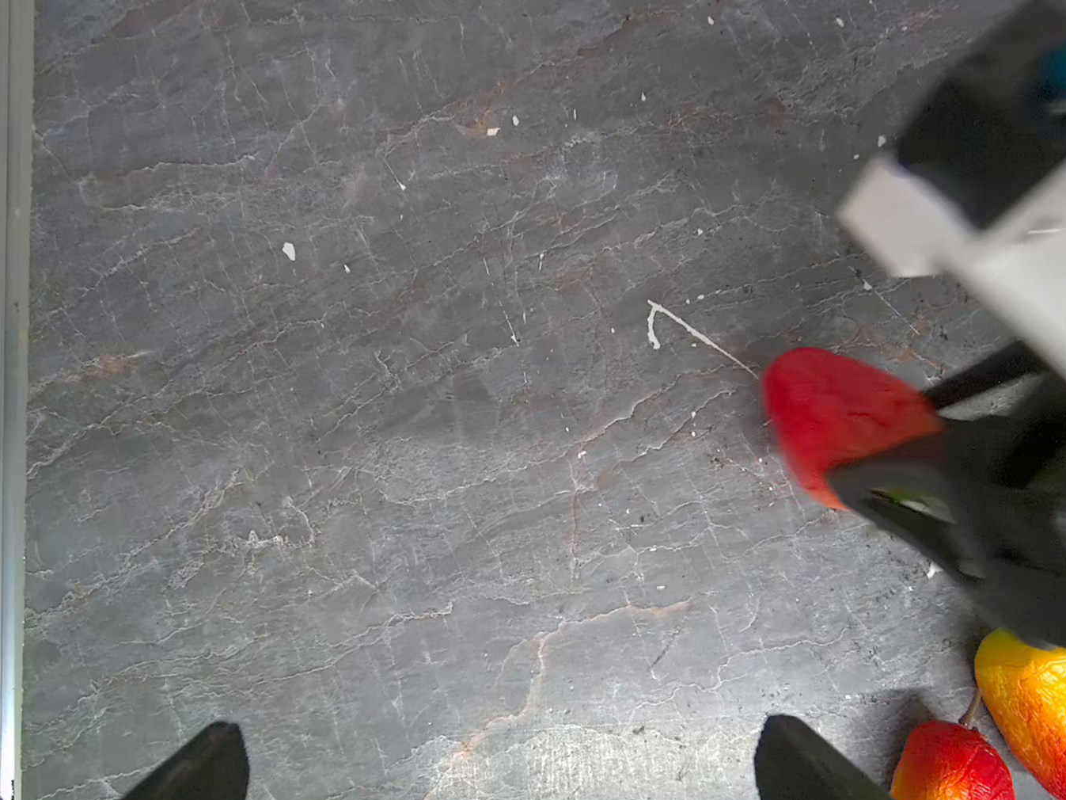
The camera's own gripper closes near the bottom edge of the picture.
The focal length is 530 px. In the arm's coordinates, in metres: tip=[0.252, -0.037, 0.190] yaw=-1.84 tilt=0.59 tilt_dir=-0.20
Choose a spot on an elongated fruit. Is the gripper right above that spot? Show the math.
Elongated fruit: pixel (1035, 684)
Going straight down, the gripper lands at: (514, 610)
Gap right in the image ≈ 0.235 m
Gap up in the image ≈ -0.029 m
Image right, in the arm's axes = (cos(yaw), sin(yaw)) = (cos(-1.84), sin(-1.84)) = (-0.266, -0.964)
Image up, in the arm's axes = (-sin(yaw), cos(yaw)) = (0.964, -0.266)
Move = gap right * image right + gap up * image up = 0.235 * (-0.266, -0.964) + (-0.029) * (0.964, -0.266) = (-0.090, -0.219) m
New position = tip + move = (0.252, -0.037) + (-0.090, -0.219) = (0.162, -0.256) m
Distance to move = sqrt((-0.090)^2 + (-0.219)^2) = 0.237 m
Lined up (within 0.02 m)? 0.237 >= 0.02, so no
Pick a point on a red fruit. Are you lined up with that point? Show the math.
Red fruit: pixel (950, 783)
Going straight down, the gripper lands at: (514, 610)
Gap right in the image ≈ 0.191 m
Gap up in the image ≈ -0.067 m
Image right, in the arm's axes = (cos(yaw), sin(yaw)) = (cos(-1.84), sin(-1.84)) = (-0.266, -0.964)
Image up, in the arm's axes = (-sin(yaw), cos(yaw)) = (0.964, -0.266)
Move = gap right * image right + gap up * image up = 0.191 * (-0.266, -0.964) + (-0.067) * (0.964, -0.266) = (-0.115, -0.166) m
New position = tip + move = (0.252, -0.037) + (-0.115, -0.166) = (0.137, -0.203) m
Distance to move = sqrt((-0.115)^2 + (-0.166)^2) = 0.202 m
Lined up (within 0.02 m)? 0.202 >= 0.02, so no
